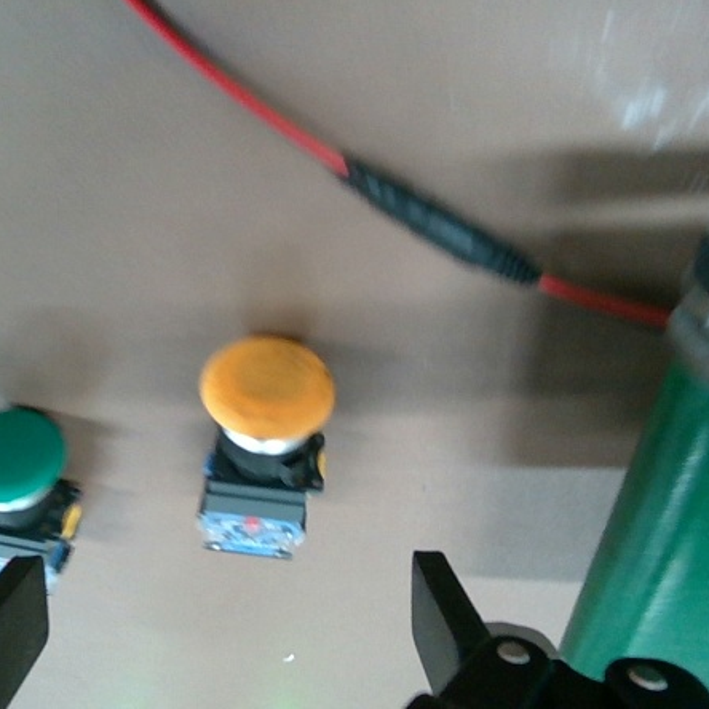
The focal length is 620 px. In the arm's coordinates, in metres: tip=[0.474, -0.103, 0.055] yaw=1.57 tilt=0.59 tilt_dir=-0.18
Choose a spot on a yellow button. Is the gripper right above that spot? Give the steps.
Yellow button: pixel (264, 388)
Going straight down, the gripper lands at: (250, 466)
Offset right in the picture ≈ 0.004 m
Offset up in the picture ≈ 0.026 m
Picture right, in the arm's axes = (cos(yaw), sin(yaw)) = (cos(1.57), sin(1.57)) = (0.001, 1.000)
Picture up, in the arm's axes = (-sin(yaw), cos(yaw)) = (-1.000, 0.001)
Move = offset right × picture right + offset up × picture up = 0.004 × (0.001, 1.000) + 0.026 × (-1.000, 0.001) = (-0.026, 0.004) m
New position = tip + move = (0.474, -0.103) + (-0.026, 0.004) = (0.448, -0.099) m
Length of the move = √((-0.026)² + 0.004²) = 0.026 m
Lined up (within 0.02 m)? 0.026 ≥ 0.02, so no
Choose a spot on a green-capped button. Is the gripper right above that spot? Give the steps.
Green-capped button: pixel (8, 454)
Going straight down, the gripper lands at: (250, 466)
Offset right in the picture ≈ -0.087 m
Offset up in the picture ≈ -0.015 m
Picture right, in the arm's axes = (cos(yaw), sin(yaw)) = (cos(1.57), sin(1.57)) = (0.001, 1.000)
Picture up, in the arm's axes = (-sin(yaw), cos(yaw)) = (-1.000, 0.001)
Move = offset right × picture right + offset up × picture up = -0.087 × (0.001, 1.000) + (-0.015) × (-1.000, 0.001) = (0.015, -0.087) m
New position = tip + move = (0.474, -0.103) + (0.015, -0.087) = (0.489, -0.190) m
Length of the move = √(0.015² + (-0.087)²) = 0.088 m
Lined up (within 0.02 m)? 0.088 ≥ 0.02, so no
